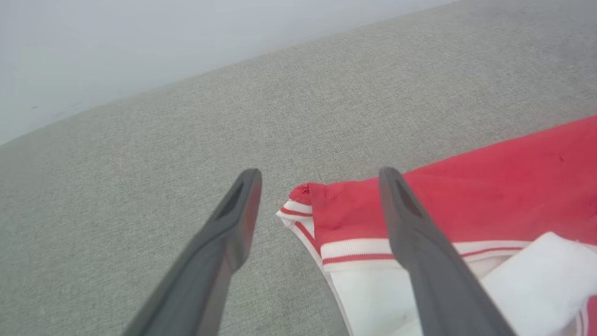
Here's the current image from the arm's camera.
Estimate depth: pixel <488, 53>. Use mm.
Approximately 315 mm
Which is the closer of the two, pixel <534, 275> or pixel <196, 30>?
Pixel <534, 275>
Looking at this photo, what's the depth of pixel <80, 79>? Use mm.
Approximately 567 mm
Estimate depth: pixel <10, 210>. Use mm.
Approximately 311 mm
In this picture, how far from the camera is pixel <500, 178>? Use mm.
Approximately 213 mm
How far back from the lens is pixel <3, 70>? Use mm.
Approximately 524 mm
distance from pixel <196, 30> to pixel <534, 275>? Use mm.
Approximately 592 mm
